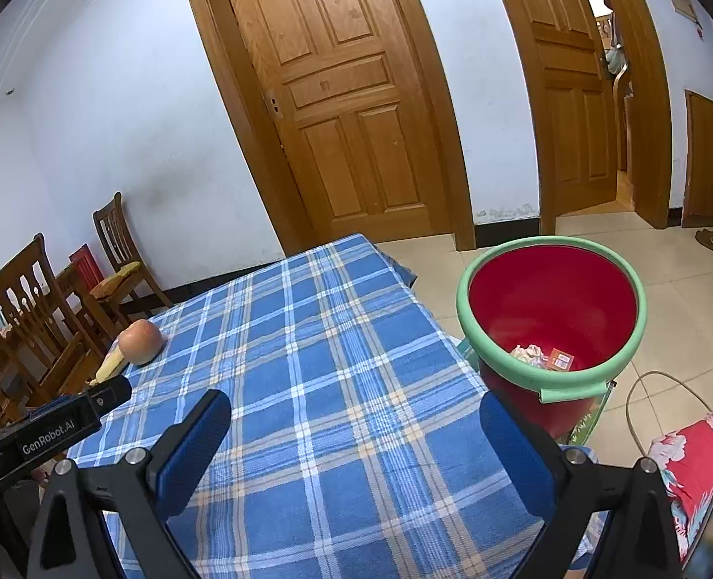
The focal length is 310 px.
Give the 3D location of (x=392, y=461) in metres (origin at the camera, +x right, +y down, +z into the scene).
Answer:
(0.026, 0.122, 0.191)

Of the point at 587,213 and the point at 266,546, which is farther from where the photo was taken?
the point at 587,213

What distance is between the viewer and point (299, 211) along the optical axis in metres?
1.62

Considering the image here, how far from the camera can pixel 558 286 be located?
399 mm

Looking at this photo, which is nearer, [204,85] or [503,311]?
[503,311]

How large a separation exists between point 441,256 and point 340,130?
0.81 meters

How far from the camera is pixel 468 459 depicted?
176 millimetres

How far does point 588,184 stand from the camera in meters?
1.38

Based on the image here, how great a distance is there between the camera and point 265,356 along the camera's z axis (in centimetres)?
32.8

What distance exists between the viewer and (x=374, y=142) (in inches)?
55.48

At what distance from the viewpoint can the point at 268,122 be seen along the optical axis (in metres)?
1.36

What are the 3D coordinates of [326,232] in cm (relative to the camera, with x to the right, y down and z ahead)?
(-17.1, -33.4, 174.9)

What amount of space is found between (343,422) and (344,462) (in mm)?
36

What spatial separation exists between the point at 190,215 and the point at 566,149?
85.04 inches

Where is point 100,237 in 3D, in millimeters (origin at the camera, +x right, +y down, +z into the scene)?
(-1749, -386, 1523)

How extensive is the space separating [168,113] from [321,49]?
83.8cm

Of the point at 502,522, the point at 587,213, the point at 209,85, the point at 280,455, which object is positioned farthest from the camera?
the point at 587,213

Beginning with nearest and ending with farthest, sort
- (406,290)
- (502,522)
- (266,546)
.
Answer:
(502,522)
(266,546)
(406,290)

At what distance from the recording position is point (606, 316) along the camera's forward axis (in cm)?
33.0

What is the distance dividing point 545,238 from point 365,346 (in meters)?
0.31

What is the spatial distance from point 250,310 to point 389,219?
132.2cm

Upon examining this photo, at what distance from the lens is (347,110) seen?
4.374 feet

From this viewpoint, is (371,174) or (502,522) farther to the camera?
(371,174)
